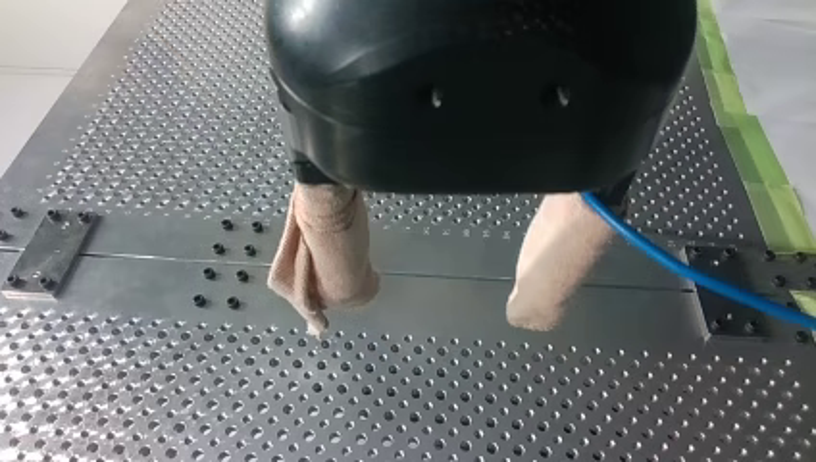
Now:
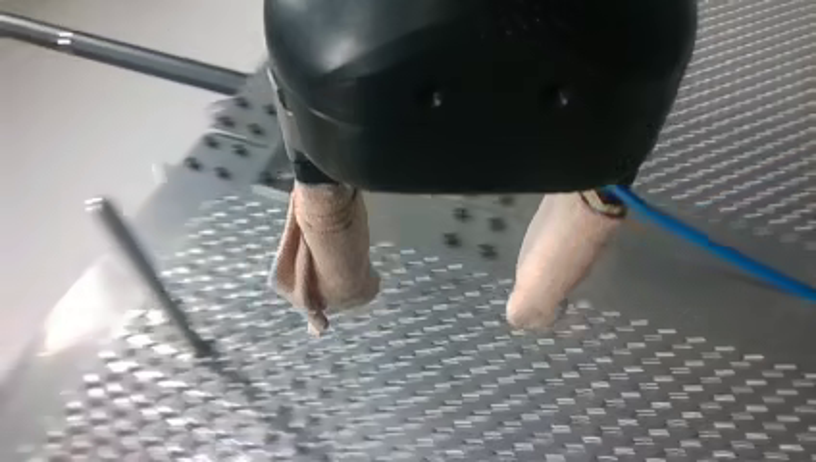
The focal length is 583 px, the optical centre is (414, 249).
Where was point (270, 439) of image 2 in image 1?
out of view
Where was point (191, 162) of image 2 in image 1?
out of view
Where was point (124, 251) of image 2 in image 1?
out of view
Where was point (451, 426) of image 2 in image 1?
out of view
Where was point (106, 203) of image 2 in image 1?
out of view
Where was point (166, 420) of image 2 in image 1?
out of view
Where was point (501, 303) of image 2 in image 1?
[248, 347]
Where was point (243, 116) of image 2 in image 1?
out of view
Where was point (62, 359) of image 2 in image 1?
out of view
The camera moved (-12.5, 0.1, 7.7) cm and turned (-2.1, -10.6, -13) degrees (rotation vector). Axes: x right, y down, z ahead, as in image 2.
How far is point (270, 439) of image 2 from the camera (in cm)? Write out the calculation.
In image 1: out of view, so can't triangulate
Depth ~ 37.6 cm
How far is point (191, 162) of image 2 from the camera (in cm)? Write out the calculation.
In image 1: out of view, so can't triangulate
Depth ~ 52.4 cm
